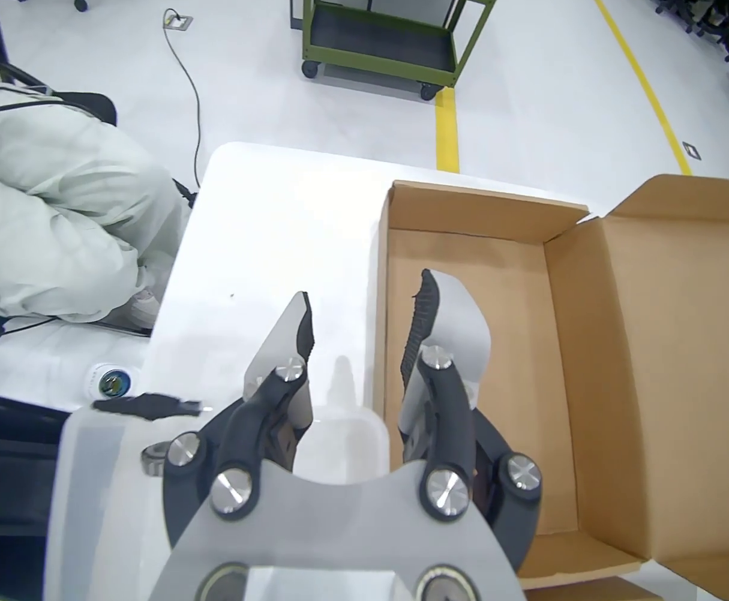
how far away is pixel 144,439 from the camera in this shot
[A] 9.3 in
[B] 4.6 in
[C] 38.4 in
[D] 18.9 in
[A] 9.3 in
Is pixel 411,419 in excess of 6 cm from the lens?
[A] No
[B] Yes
[B] Yes
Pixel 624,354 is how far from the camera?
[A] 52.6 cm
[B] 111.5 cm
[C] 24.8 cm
[C] 24.8 cm
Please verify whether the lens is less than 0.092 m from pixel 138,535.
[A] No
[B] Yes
[A] No
